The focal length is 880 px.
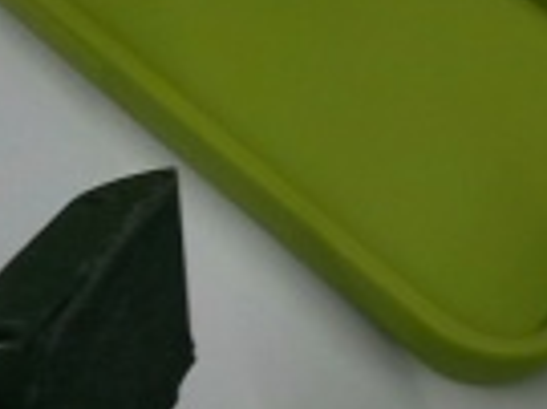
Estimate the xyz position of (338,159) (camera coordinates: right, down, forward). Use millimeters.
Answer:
(11, -8, 150)

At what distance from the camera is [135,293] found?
8.2 cm

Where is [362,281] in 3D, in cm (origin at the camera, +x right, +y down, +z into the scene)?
(1.4, 1.1, 13.1)

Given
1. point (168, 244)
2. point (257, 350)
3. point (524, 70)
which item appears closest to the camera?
point (168, 244)

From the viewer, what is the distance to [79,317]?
2.79 inches

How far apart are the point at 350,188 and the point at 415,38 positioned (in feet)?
0.12

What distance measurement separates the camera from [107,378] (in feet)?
0.25

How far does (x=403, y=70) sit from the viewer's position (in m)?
0.16

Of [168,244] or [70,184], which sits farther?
[70,184]

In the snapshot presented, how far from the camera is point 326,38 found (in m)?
0.16

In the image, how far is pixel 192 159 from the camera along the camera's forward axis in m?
0.15

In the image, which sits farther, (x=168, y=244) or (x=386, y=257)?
(x=386, y=257)

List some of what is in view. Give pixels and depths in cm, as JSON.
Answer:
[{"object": "case", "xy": [309, 38], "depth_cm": 16.4}]

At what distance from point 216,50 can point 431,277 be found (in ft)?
0.19

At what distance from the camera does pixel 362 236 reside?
14.2 cm

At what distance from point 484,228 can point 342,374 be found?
0.03 metres

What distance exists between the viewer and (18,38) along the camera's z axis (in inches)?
6.48

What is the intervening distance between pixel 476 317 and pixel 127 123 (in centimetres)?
6.7
